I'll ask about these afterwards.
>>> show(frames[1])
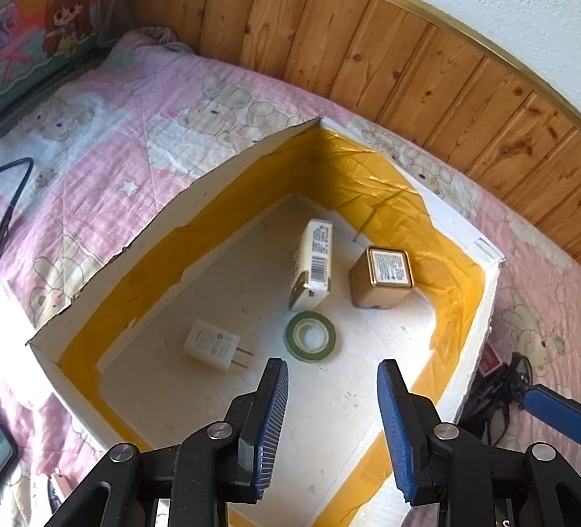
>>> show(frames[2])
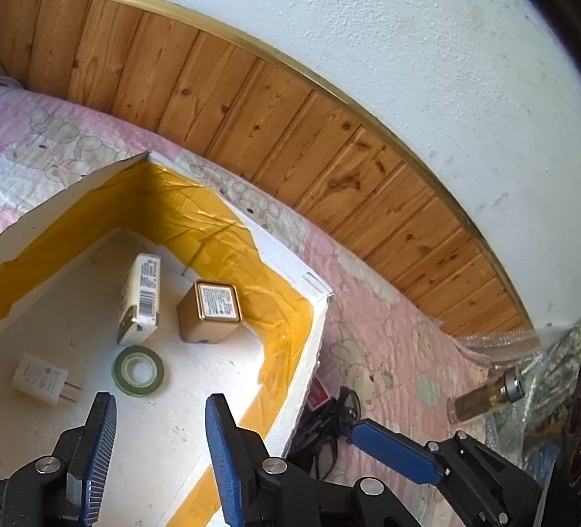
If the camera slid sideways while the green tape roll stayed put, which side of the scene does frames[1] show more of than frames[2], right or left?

left

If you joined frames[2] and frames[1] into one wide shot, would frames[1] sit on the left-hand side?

yes

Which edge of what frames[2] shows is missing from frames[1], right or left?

right

